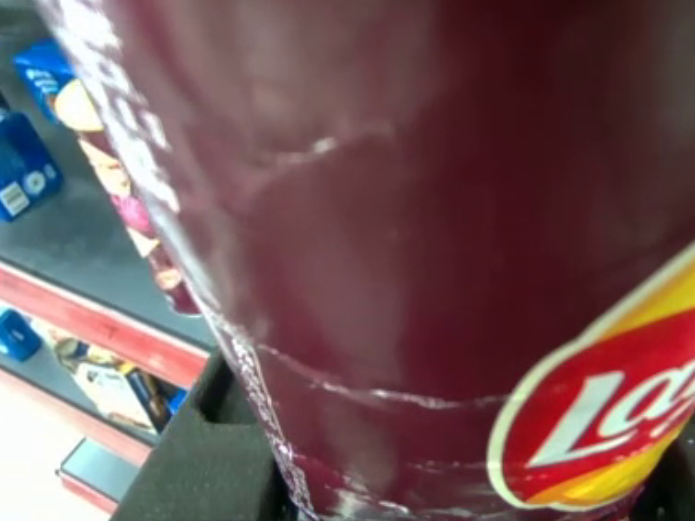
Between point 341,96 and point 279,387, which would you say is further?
point 279,387

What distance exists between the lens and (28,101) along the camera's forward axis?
81.3 centimetres

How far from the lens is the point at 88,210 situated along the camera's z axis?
0.66 m

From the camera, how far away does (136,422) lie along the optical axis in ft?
3.04

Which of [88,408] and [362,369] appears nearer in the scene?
[362,369]

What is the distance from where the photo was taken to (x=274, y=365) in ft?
0.19

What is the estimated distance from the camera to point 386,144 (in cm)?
3.6

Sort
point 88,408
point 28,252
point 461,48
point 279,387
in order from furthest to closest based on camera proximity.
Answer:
point 88,408 > point 28,252 > point 279,387 > point 461,48

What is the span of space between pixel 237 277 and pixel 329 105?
20mm

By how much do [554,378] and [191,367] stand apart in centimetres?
50.8

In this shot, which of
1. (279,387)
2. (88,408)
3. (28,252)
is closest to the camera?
(279,387)

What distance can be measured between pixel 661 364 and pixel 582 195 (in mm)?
22

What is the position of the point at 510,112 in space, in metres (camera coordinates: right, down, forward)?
(0.010, -0.009, 0.034)

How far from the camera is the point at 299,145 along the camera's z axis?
0.127ft

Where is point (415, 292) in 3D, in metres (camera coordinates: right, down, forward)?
(0.005, 0.002, 0.044)

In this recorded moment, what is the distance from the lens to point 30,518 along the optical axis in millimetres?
1489

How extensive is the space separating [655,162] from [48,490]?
174.5 cm

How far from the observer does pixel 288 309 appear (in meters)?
0.05

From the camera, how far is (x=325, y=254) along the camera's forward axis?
0.145 ft

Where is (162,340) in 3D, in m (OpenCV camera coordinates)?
(-0.159, 0.070, 0.532)

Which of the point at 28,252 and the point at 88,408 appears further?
the point at 88,408

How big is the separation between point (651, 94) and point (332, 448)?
48 millimetres
